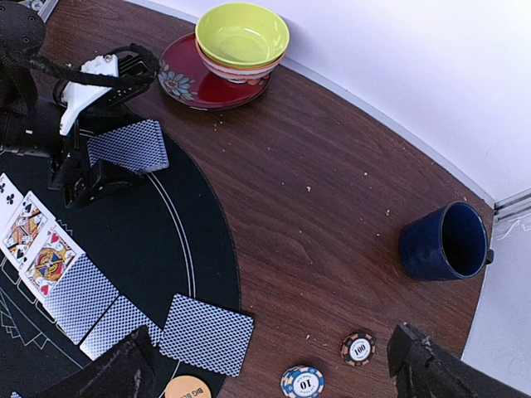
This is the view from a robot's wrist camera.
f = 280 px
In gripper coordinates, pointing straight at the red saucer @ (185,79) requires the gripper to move up.
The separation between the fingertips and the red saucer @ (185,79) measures 0.354 meters.
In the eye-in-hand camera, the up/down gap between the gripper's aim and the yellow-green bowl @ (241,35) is 0.151 meters up.
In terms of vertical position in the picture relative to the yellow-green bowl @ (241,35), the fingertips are further down.
